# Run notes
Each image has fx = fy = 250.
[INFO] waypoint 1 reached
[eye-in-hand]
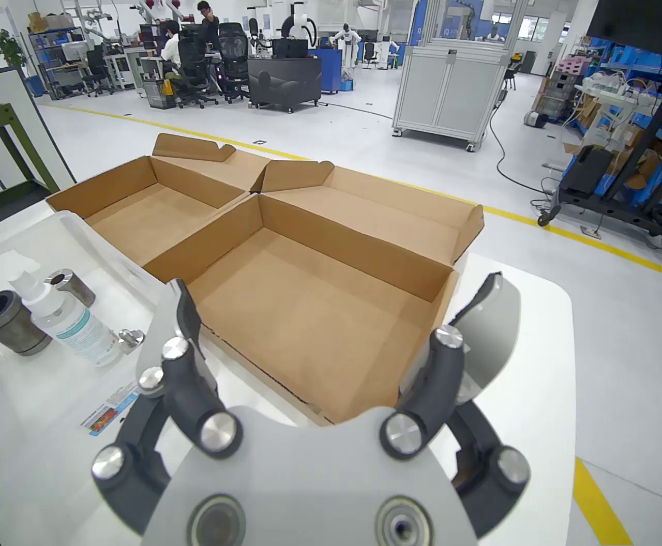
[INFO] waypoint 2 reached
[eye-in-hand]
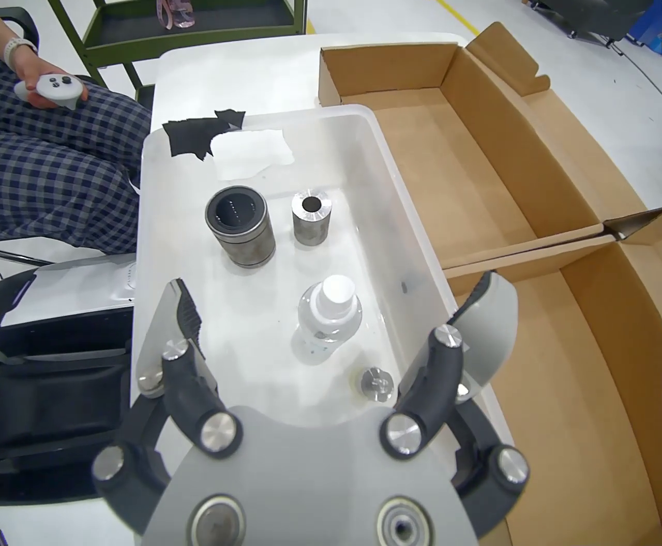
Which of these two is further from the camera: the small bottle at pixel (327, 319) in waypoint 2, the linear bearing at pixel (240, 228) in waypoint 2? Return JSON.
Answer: {"answer": "linear bearing"}
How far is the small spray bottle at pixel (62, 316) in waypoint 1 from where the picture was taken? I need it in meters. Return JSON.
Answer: {"answer_m": 0.22}
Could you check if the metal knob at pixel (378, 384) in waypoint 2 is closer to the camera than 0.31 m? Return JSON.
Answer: {"answer": true}
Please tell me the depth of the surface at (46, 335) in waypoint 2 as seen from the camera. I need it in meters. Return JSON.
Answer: {"answer_m": 0.46}
